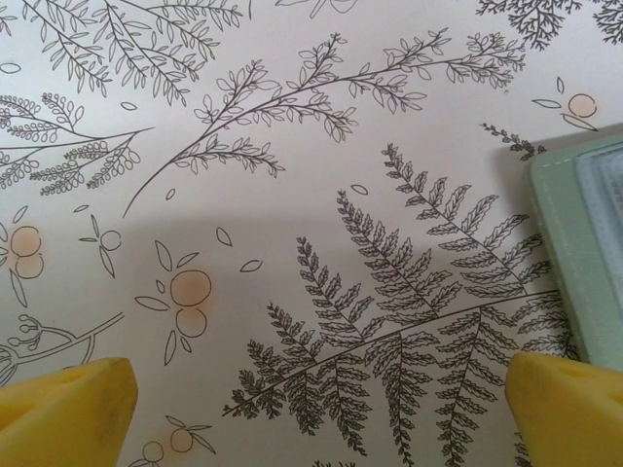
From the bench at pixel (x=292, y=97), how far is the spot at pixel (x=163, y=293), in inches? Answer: About 2.8 inches.
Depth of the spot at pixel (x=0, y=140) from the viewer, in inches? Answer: About 5.0 inches.
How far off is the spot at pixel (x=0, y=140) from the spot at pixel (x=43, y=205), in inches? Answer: About 1.1 inches.
